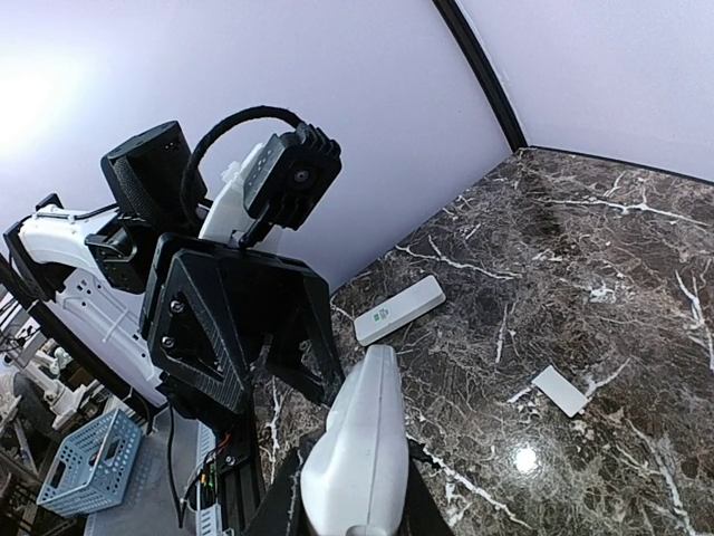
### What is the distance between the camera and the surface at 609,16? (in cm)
35.2 centimetres.

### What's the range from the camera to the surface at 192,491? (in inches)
18.9 inches.

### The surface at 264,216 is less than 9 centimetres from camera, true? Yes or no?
No.

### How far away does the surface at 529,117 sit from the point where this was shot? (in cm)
67.7 centimetres.

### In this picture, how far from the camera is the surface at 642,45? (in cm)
33.7 centimetres.

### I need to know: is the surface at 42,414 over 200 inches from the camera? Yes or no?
No.

